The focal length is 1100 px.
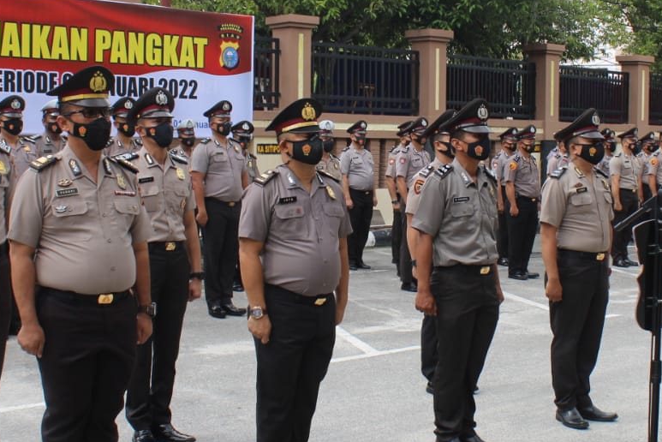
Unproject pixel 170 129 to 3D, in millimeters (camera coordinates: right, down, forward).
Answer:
(-1149, -657, 7934)

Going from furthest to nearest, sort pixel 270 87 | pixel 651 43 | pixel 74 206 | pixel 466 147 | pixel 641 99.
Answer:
pixel 651 43 → pixel 641 99 → pixel 270 87 → pixel 466 147 → pixel 74 206

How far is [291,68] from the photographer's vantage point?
53.0ft

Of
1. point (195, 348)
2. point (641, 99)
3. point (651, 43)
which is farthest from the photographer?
point (651, 43)

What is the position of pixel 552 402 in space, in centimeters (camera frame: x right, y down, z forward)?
(149, 121, 732)

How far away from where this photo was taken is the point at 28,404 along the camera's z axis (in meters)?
7.13

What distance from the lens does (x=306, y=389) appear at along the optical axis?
5489 mm

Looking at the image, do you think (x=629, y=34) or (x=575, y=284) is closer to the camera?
(x=575, y=284)

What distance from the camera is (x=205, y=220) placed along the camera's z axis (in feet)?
35.1

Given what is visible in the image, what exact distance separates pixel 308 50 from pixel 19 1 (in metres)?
5.16

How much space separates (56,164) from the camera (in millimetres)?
4822

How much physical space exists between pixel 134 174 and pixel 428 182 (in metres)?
1.77

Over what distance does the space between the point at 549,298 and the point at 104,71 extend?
3082 millimetres

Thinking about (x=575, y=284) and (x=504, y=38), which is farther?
(x=504, y=38)

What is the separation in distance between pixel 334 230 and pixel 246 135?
6960 millimetres

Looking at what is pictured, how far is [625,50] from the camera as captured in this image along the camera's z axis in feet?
99.9

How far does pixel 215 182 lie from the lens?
1108cm

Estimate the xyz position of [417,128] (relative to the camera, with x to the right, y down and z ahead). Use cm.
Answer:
(120, -128, 1518)

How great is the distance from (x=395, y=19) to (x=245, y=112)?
35.8ft

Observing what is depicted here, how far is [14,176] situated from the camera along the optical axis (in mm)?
6377

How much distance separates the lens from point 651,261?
4170mm

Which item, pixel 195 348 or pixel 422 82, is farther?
pixel 422 82

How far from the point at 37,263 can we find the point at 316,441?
224cm
